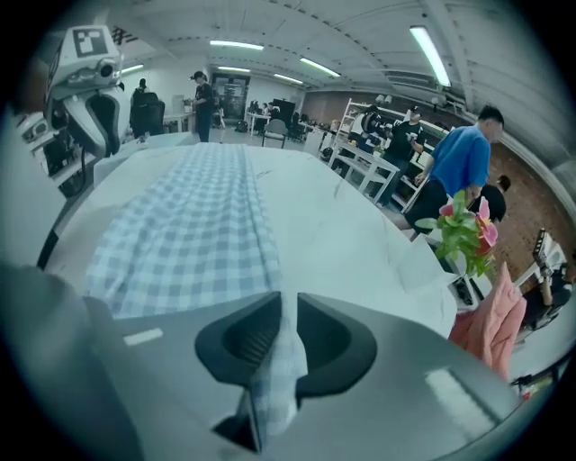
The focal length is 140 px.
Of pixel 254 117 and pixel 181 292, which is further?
pixel 254 117

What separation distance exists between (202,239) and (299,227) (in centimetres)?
12.9

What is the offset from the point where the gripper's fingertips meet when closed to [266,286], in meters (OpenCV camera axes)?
(-0.015, 0.003, 0.010)

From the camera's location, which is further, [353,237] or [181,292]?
[353,237]

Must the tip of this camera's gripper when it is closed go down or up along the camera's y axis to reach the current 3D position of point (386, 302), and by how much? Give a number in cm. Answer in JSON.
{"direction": "down", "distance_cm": 4.3}

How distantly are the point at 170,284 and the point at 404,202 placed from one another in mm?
3542

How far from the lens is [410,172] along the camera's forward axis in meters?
2.256

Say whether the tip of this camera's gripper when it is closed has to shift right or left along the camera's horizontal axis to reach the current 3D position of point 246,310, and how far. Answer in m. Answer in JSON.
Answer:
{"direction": "left", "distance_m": 0.020}

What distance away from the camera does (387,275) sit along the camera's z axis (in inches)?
6.64

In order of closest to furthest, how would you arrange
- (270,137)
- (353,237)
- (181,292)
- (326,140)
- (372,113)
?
(181,292) < (353,237) < (372,113) < (270,137) < (326,140)

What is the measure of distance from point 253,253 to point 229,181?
174mm

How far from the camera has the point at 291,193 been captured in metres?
0.267

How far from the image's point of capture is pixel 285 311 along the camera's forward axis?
11.0 centimetres

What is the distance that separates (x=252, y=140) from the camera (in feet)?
11.975

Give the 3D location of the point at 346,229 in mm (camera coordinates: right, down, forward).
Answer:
(96, 6, 224)

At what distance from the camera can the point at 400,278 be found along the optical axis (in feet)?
0.525

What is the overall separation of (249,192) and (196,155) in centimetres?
26.3

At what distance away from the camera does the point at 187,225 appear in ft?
0.469

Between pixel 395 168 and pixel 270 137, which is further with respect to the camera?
pixel 270 137

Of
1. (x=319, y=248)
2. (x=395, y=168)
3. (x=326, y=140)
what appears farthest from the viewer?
(x=326, y=140)

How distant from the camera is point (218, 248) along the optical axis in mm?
132

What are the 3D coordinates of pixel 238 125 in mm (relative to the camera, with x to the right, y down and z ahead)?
(-2036, -3836, 4310)

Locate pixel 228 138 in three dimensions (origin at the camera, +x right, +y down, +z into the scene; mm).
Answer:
(-1913, -2657, 3483)

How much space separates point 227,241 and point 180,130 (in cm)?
281.9

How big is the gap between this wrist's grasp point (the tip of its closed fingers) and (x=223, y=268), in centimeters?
6.0

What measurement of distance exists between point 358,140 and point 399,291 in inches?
74.71

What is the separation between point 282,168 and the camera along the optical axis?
35.5 centimetres
